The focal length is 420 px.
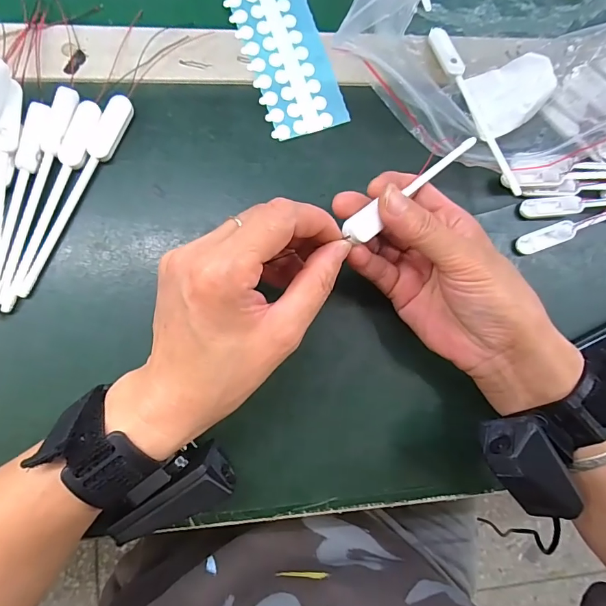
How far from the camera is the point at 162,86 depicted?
294 millimetres

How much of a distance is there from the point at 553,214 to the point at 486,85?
10.7cm

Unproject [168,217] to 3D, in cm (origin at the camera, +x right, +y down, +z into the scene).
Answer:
(-9.2, -5.8, 28.7)

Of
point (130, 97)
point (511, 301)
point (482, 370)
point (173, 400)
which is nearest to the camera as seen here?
point (173, 400)

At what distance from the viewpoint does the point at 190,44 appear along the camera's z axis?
0.298 m

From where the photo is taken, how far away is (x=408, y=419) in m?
0.294

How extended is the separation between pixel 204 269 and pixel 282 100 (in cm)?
18.3

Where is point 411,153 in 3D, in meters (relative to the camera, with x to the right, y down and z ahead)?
(0.080, -0.109, 0.308)

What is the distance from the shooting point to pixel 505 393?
25.3 cm

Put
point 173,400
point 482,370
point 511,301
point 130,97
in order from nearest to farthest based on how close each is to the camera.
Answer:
point 173,400 → point 511,301 → point 482,370 → point 130,97

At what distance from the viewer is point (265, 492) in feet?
0.908

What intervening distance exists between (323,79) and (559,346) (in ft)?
0.786

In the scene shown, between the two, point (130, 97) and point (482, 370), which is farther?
point (130, 97)

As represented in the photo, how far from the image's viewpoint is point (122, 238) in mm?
281

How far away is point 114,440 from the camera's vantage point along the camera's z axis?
0.649 feet

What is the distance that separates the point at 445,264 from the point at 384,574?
0.220m

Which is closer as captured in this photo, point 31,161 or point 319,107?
point 31,161

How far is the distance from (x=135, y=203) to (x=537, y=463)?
0.292m

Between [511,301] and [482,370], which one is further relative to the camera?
[482,370]

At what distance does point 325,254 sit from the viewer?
21.6 cm

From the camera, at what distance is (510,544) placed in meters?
1.034

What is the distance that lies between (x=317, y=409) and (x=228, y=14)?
0.960 feet

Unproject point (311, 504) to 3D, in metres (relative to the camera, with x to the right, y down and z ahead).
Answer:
(0.006, 0.134, 0.281)
